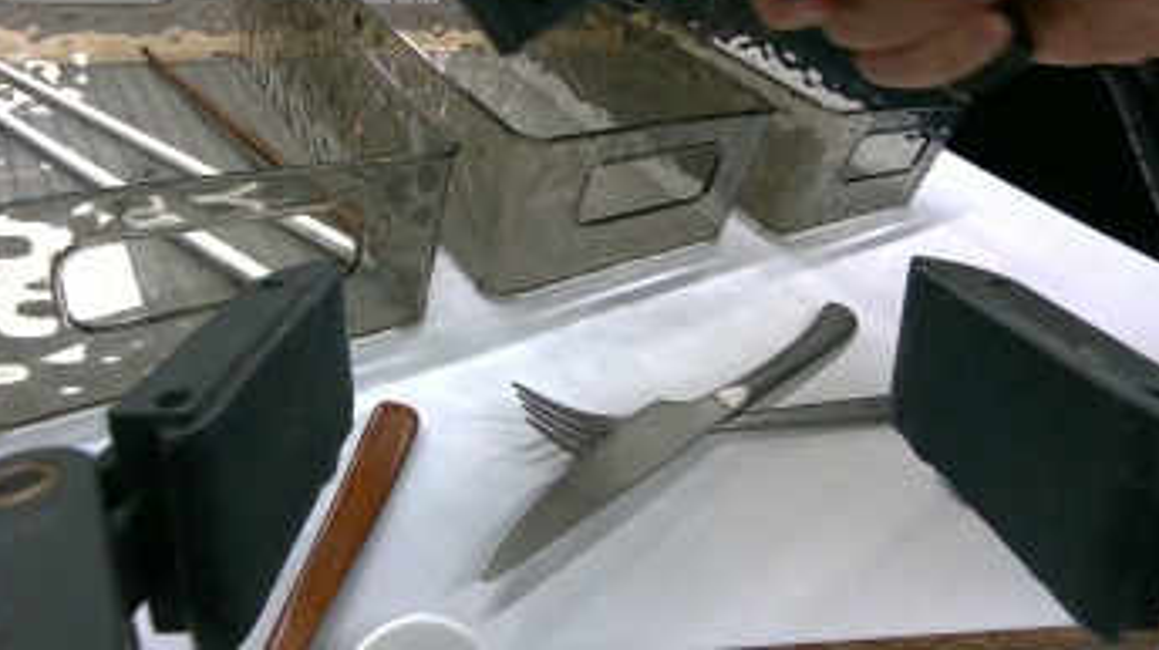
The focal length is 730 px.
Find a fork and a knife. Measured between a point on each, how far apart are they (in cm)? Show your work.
Fork: at (574, 426), depth ≈ 25.5 cm
Knife: at (668, 426), depth ≈ 25.4 cm
Offset in the image plane ≈ 3.3 cm
Depth offset = 25.5 - 25.4 = 0.1 cm
Total distance = √(offset in the image plane² + depth offset²) = √(3.3² + 0.1²) = 3.3 cm
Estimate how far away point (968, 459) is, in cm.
8.8
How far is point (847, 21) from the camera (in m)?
0.20
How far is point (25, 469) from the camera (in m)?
0.06
